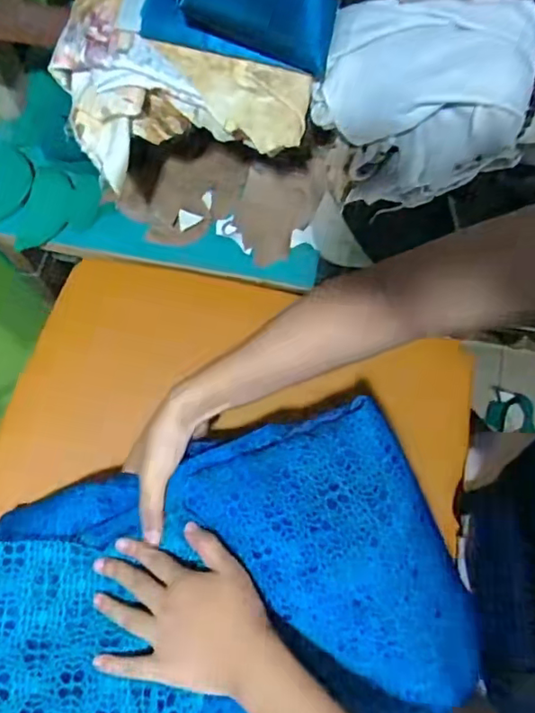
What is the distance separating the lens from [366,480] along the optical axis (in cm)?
43.6

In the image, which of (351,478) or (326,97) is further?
(326,97)

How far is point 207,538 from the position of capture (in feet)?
1.52

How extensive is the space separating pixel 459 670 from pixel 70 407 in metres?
0.52

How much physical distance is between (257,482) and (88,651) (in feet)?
0.60

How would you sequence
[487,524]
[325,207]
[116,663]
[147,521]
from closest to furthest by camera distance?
[116,663] < [147,521] < [487,524] < [325,207]

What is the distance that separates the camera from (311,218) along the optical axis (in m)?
0.78

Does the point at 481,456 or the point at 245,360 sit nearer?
the point at 245,360

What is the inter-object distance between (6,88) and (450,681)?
0.88 meters

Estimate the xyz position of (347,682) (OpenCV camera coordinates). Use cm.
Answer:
(5.7, 24.0, 44.1)

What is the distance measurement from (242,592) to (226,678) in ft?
0.18

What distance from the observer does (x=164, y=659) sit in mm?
421

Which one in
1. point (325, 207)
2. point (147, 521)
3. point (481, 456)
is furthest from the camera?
point (325, 207)

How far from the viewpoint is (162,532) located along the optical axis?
470 millimetres

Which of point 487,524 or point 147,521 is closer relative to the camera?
point 147,521

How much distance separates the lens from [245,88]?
0.51 m

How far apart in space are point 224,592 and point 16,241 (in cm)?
58.5

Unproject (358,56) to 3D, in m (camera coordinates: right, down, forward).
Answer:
(0.080, -0.266, 0.493)

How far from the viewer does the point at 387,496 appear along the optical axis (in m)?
0.43

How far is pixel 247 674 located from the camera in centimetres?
39.6

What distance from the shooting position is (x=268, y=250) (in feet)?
2.62

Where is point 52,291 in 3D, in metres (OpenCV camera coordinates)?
(-0.397, -0.120, 1.011)

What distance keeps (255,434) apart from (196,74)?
32.8cm
